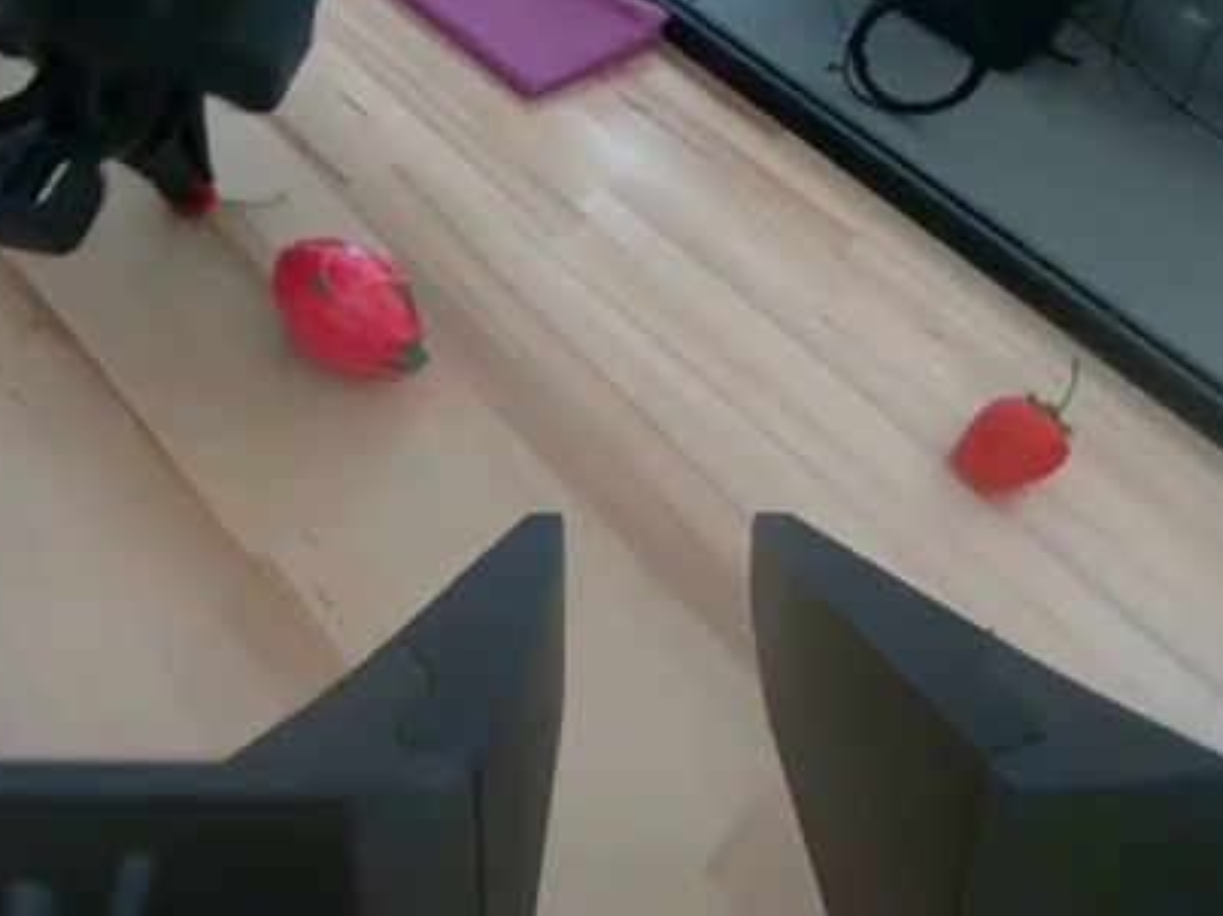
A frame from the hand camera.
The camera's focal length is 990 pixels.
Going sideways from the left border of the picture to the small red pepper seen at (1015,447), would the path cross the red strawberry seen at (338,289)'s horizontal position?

Yes.

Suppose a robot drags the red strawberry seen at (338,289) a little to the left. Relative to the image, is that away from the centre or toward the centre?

Away from the centre.

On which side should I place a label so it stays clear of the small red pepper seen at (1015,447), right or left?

Left.

